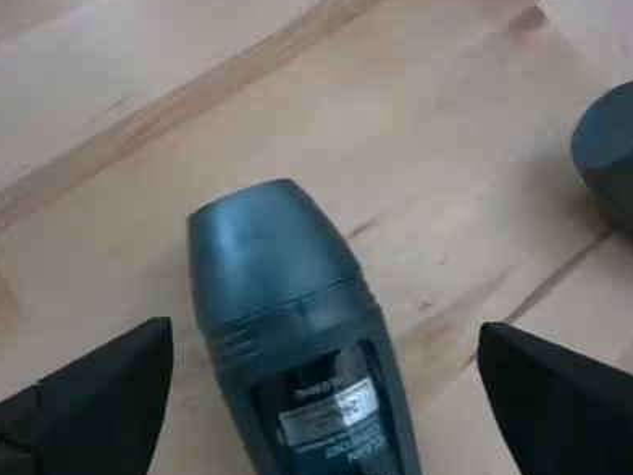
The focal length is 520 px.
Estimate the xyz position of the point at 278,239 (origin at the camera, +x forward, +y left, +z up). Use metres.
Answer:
(0.123, 0.009, -0.001)

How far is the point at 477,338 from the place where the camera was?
0.563 feet

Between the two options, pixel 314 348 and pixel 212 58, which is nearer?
pixel 314 348

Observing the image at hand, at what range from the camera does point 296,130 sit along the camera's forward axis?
0.580 ft

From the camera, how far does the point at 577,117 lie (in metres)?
0.206

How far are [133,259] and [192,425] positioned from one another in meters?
0.051

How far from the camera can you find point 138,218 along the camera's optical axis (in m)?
0.156

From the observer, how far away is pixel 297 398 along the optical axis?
0.382ft

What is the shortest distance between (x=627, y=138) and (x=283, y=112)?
106 mm

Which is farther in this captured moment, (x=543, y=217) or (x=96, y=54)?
(x=543, y=217)

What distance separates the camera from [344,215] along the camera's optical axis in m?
0.172

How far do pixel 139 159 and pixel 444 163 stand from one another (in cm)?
10.3

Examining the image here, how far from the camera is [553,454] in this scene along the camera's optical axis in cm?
8.5

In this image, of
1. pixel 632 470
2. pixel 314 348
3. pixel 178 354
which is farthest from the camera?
pixel 178 354

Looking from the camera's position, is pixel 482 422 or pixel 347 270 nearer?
pixel 347 270

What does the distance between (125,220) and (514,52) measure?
15.8 centimetres

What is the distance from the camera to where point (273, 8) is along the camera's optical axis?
0.615 feet

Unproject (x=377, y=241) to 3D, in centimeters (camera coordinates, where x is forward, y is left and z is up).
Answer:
(17.2, -1.9, -0.1)

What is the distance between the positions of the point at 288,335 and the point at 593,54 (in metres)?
0.181

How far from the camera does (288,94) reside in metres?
0.180

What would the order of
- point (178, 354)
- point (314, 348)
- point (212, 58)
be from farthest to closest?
1. point (212, 58)
2. point (178, 354)
3. point (314, 348)

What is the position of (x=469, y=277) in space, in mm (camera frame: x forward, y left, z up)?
(177, -50, -13)

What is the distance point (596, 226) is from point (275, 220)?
0.131 metres
